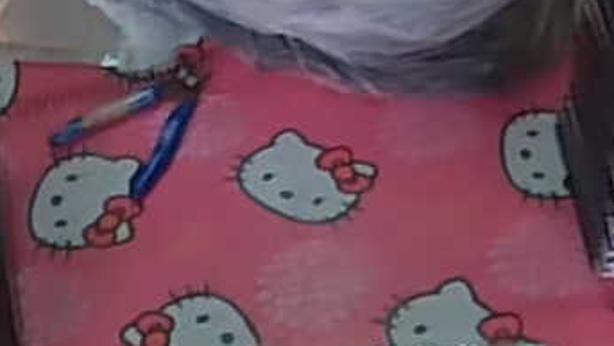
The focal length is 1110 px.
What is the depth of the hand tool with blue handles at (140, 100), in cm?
78.0
